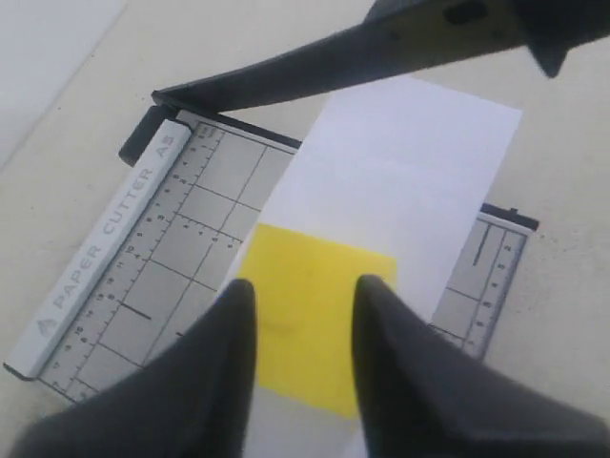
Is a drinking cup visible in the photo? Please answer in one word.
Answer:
No
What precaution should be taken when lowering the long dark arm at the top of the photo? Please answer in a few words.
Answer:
Keep fingers clear of its edge.
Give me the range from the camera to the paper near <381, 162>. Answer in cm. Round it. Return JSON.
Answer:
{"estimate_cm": 27}
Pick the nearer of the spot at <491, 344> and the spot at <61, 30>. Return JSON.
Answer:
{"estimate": "spot at <491, 344>"}
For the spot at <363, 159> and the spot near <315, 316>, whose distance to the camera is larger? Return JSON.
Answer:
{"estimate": "spot at <363, 159>"}
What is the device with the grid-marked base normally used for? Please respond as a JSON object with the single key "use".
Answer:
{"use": "cutting paper"}
